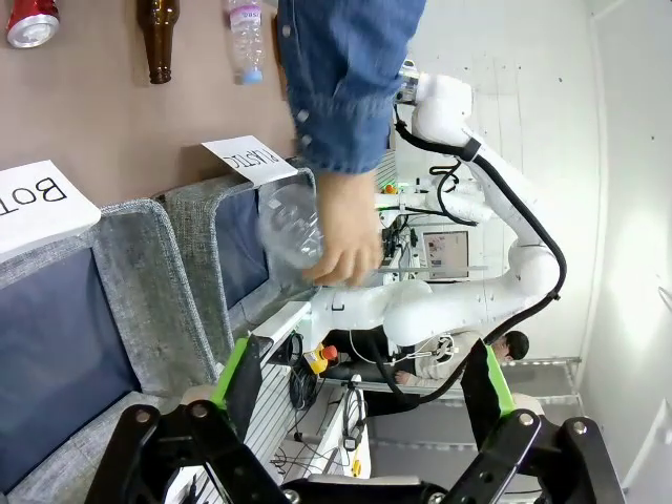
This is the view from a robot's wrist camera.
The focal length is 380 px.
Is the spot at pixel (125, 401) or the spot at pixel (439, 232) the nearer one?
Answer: the spot at pixel (125, 401)
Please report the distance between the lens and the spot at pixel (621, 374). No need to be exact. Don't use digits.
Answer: two hundred eighteen centimetres
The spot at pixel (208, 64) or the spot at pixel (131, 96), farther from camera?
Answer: the spot at pixel (208, 64)
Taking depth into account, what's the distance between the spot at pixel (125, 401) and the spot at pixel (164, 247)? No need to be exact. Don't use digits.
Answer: eighteen centimetres
